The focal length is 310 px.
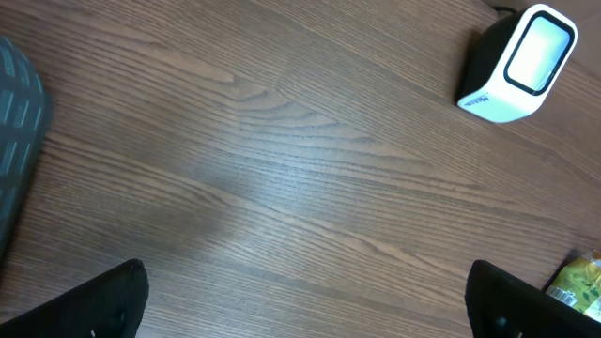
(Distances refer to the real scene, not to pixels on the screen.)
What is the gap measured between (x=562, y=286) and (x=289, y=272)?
42.9cm

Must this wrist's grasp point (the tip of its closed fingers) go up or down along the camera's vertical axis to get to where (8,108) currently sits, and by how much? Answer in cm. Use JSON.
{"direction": "up", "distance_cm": 7.8}

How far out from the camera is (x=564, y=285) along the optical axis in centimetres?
45.8

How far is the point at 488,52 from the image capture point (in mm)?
387

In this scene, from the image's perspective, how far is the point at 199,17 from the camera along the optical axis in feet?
1.073

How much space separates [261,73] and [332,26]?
0.110 meters

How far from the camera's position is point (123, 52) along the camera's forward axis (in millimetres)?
305

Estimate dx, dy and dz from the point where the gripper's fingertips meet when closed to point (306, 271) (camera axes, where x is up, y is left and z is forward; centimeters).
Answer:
(-8.6, -0.4, 26.3)

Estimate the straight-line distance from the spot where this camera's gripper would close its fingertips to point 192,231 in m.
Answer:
0.256

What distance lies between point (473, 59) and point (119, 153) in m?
0.453

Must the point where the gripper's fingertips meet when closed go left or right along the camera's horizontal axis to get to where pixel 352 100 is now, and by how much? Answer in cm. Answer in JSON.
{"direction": "right", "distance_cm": 6.1}

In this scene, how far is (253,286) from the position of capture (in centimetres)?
33.9

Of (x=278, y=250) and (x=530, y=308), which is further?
(x=278, y=250)

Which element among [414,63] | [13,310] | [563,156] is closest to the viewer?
[13,310]

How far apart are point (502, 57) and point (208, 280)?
425 millimetres

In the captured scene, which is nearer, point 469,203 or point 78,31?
point 78,31

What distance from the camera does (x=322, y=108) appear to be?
367 mm

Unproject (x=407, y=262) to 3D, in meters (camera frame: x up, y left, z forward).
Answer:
(-0.121, -0.135, 0.399)

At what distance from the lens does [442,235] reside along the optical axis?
1.366 ft

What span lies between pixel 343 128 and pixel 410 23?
17.7 cm

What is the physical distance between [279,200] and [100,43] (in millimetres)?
242

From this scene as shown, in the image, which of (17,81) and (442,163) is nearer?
(17,81)

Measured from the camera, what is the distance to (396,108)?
0.398 m

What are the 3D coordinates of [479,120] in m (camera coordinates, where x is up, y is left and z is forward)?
(0.072, -0.254, 0.439)

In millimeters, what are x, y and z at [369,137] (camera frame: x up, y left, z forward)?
(41, -83, 385)

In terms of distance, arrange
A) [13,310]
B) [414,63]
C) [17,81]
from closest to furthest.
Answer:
[17,81] → [13,310] → [414,63]

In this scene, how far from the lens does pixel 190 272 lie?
0.320 m
